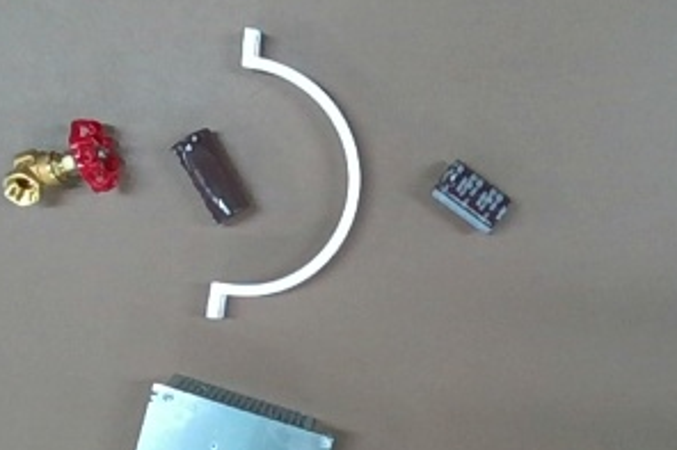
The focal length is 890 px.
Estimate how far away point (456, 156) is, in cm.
61.2
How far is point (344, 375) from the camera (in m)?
0.643
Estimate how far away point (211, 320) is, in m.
0.644
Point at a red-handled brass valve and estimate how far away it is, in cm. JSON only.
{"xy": [90, 158], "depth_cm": 58.6}
